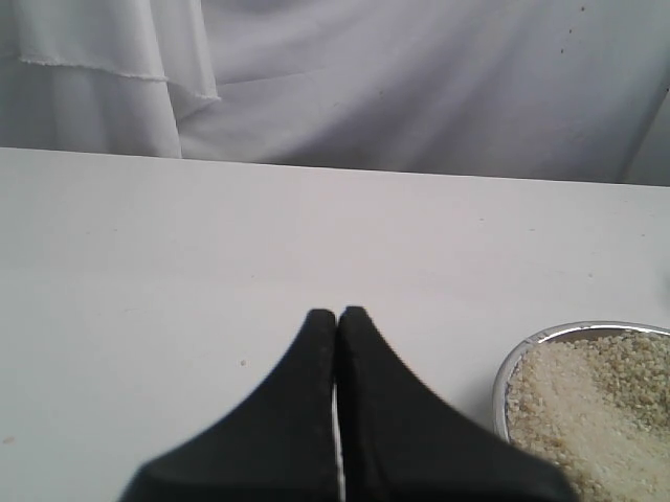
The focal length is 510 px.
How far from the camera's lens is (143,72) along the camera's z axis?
64.6 centimetres

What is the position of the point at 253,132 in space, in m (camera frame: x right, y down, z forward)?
(-0.119, -0.144, 0.776)

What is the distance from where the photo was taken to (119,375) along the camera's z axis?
0.37m

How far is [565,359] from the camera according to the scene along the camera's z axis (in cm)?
34.6

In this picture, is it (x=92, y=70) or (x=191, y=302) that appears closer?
(x=191, y=302)

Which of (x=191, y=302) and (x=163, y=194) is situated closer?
(x=191, y=302)

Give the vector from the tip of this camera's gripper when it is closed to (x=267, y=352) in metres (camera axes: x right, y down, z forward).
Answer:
(-0.051, 0.062, 0.267)

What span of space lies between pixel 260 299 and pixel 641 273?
0.35 m

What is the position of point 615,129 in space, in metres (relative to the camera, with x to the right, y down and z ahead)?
(0.444, -0.155, 0.819)

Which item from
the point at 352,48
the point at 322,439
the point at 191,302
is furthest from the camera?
the point at 352,48

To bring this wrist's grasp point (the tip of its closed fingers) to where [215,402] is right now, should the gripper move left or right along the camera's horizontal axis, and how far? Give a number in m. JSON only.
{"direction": "left", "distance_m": 0.082}

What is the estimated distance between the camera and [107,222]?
0.53 meters

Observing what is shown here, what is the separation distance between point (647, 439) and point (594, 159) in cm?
64.0

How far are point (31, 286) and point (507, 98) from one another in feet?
2.22

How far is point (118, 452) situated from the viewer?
32.4cm

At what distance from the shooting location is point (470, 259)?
495mm

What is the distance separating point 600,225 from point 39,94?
0.73 meters

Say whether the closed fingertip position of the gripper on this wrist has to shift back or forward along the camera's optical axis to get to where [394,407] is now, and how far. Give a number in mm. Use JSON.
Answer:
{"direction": "back", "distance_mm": 45}

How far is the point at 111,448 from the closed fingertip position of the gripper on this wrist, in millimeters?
271

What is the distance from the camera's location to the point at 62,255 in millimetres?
479

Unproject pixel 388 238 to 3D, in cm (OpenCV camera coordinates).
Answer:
(5.7, 1.1, 52.1)

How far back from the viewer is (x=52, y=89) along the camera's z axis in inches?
27.52

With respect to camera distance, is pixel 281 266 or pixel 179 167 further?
pixel 179 167

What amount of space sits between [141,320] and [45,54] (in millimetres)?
437

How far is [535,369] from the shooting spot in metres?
0.33

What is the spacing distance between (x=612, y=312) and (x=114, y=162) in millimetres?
564

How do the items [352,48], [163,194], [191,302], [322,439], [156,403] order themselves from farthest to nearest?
[352,48]
[163,194]
[191,302]
[156,403]
[322,439]
